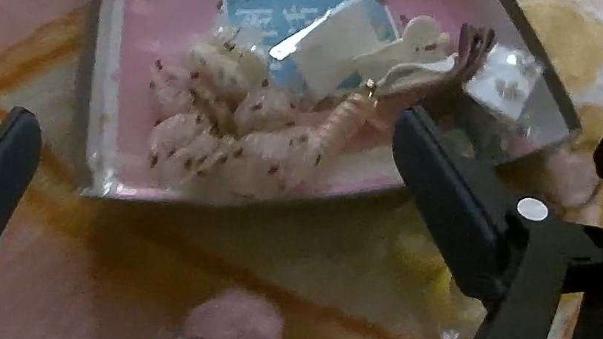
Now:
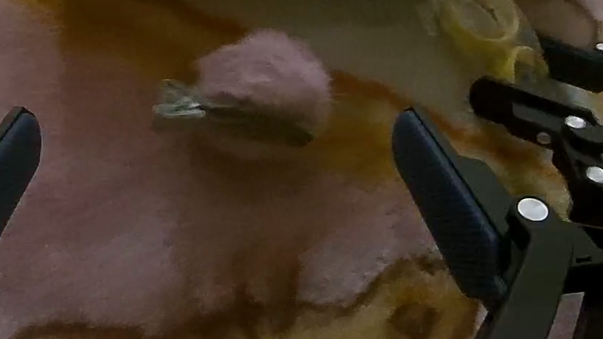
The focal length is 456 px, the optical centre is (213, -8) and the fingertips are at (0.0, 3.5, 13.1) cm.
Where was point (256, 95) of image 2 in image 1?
out of view
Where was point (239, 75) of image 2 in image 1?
[215, 328]
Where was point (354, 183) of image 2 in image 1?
out of view
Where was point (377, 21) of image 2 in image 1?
[341, 250]
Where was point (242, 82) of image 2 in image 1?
[216, 334]
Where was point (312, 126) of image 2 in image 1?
out of view
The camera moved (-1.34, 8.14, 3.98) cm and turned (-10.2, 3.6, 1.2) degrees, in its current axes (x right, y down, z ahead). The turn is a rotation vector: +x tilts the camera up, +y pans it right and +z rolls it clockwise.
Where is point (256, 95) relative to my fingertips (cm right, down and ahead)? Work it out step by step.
In image 1: out of view, so can't triangulate
Estimated depth ≈ 12.0 cm
Right of the camera = (x - centre x) × depth / focal length = (256 - 213) × 12.0 / 456 = 1.1 cm
Down from the camera = (y - centre y) × depth / focal length = (95 - (-8)) × 12.0 / 456 = 2.7 cm
Offset = (right, down, depth) - fingertips = (1.1, 2.7, 12.0) - (0.0, 3.5, 13.1) = (1.1, -0.8, -1.1) cm
Between the fingers? yes
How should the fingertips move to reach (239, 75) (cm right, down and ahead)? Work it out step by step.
In image 1: (215, 328)
Lens distortion: too large to triangulate
Estimated depth ≈ 12.3 cm
Right of the camera = (x - centre x) × depth / focal length = (239 - 213) × 12.3 / 456 = 0.7 cm
Down from the camera = (y - centre y) × depth / focal length = (75 - (-8)) × 12.3 / 456 = 2.2 cm
Offset = (right, down, depth) - fingertips = (0.7, 2.2, 12.3) - (0.0, 3.5, 13.1) = (0.7, -1.3, -0.8) cm
Between the fingers? maybe
